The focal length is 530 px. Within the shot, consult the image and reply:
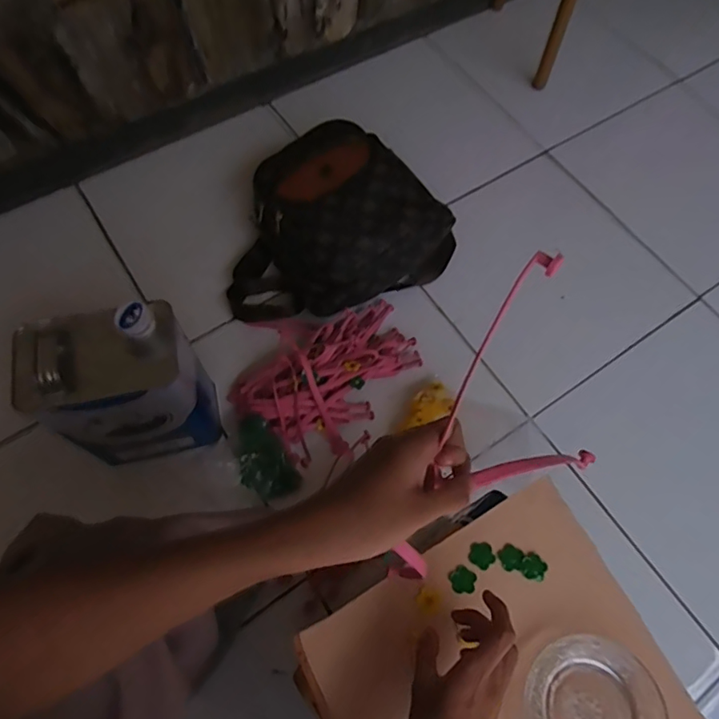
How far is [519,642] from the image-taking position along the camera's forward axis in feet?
1.488

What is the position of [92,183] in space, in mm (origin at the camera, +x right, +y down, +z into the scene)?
(-466, -307, 916)

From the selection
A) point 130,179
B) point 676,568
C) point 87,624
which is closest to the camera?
point 87,624

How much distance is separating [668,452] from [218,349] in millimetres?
708

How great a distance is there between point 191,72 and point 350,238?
0.442 metres

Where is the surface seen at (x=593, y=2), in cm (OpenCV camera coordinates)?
(52.7, -80.3, 118.2)

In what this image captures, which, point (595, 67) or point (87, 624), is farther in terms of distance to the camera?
point (595, 67)

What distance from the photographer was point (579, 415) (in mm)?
800

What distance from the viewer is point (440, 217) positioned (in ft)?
2.567

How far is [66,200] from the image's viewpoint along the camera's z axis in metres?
0.922

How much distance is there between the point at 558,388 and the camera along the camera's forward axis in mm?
812

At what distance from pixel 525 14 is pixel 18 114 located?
3.257 ft

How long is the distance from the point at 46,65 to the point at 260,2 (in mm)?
355

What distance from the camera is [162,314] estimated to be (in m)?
0.585

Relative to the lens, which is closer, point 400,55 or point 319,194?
point 319,194

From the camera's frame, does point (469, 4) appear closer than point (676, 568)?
No

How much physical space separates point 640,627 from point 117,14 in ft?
3.259

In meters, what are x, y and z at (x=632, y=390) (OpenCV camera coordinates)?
(0.430, 0.048, 0.825)

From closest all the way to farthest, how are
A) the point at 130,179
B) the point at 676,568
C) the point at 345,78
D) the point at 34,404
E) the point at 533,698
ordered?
the point at 533,698 < the point at 34,404 < the point at 676,568 < the point at 130,179 < the point at 345,78

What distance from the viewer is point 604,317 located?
2.813ft

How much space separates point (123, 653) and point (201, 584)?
2.18 inches

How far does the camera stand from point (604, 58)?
1133 mm

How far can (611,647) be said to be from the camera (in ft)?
1.458
